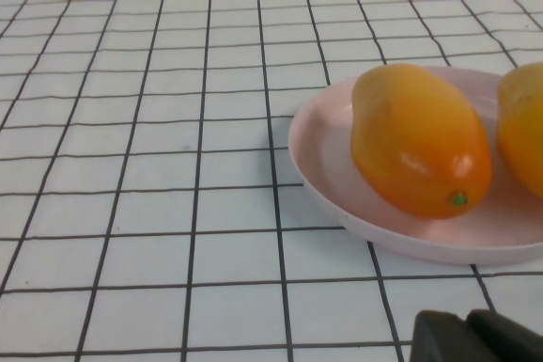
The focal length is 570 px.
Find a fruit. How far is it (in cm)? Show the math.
Pixel: (420, 141)
Endpoints: (350, 141), (487, 141)
Size in pixels = 487 - 350 = 137 px
Real size ≈ 7.0 cm
Distance = focal length × real size / size in pixels = 570 × 7.0 / 137 = 29.1 cm
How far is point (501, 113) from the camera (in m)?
0.33
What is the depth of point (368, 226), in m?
0.29
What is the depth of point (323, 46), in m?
0.49
